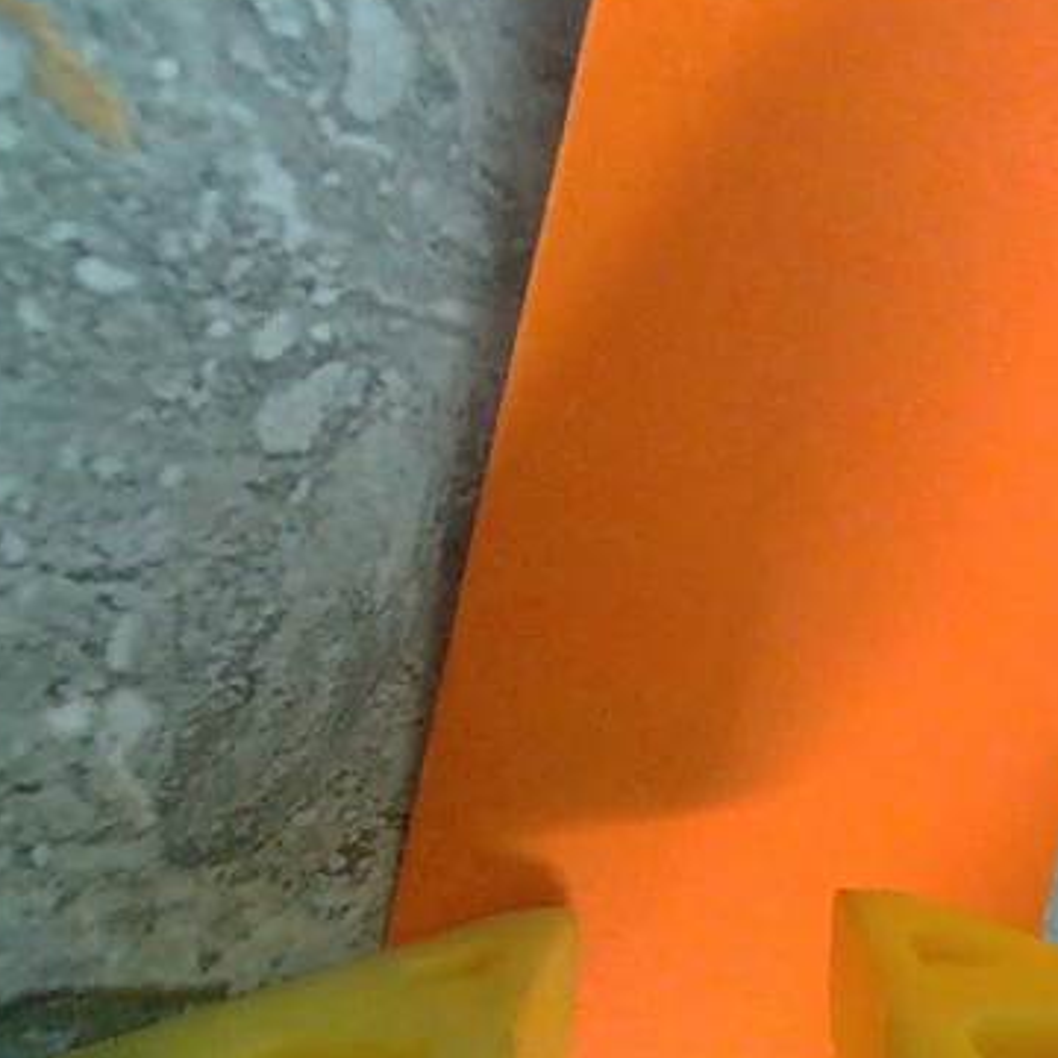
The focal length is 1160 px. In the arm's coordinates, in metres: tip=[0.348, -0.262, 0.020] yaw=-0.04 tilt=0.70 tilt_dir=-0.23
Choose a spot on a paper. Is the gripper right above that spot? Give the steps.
Paper: at (894, 345)
Where the gripper would land: (646, 912)
Offset right in the image ≈ 0.022 m
Offset up in the image ≈ 0.045 m
Image right, in the arm's axes = (cos(yaw), sin(yaw)) = (cos(-0.04), sin(-0.04)) = (0.999, -0.040)
Image up, in the arm's axes = (-sin(yaw), cos(yaw)) = (0.040, 0.999)
Move = offset right · image right + offset up · image up = 0.022 · (0.999, -0.040) + 0.045 · (0.040, 0.999) = (0.024, 0.044) m
Target = tip + move = (0.348, -0.262) + (0.024, 0.044) = (0.372, -0.218) m
Length of the move = √(0.024² + 0.044²) = 0.050 m
Lined up (within 0.02 m)? 0.050 ≥ 0.02, so no
